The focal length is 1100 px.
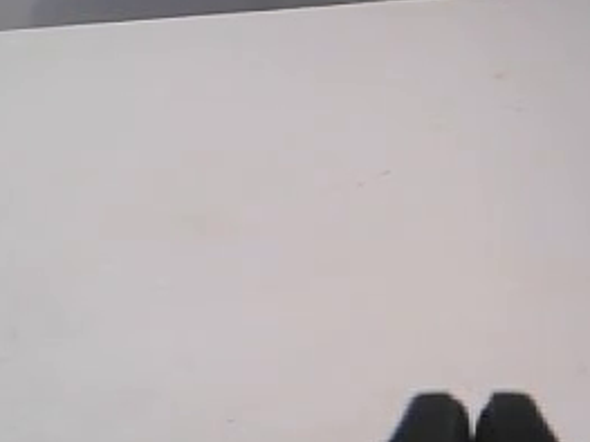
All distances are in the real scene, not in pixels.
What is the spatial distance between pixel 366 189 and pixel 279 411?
0.143 meters

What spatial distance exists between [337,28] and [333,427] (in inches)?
13.01

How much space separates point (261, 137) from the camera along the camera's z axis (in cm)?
55.8

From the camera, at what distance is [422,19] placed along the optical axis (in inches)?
25.65

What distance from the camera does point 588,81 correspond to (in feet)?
1.835

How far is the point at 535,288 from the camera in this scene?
1.399 ft

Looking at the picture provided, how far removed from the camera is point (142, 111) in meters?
0.600

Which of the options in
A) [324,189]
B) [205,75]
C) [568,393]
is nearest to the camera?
[568,393]

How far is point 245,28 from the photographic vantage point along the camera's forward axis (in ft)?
2.204

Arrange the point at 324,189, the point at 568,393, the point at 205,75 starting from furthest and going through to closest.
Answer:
the point at 205,75 → the point at 324,189 → the point at 568,393

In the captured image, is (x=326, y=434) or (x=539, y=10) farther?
(x=539, y=10)

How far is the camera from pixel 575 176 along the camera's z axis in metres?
0.488

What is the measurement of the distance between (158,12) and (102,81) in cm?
24.3

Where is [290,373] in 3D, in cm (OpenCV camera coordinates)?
(-0.1, 5.6, 40.9)

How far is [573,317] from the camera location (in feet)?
1.342

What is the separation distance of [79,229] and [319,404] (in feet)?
0.552

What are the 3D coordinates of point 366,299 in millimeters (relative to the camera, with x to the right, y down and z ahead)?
(28, 31, 438)

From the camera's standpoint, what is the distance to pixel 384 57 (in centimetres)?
61.6

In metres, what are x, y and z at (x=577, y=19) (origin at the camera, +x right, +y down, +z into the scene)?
(0.162, -0.117, 0.624)

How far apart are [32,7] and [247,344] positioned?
52.2cm

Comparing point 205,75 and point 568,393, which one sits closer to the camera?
point 568,393

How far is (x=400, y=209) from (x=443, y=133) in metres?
0.068
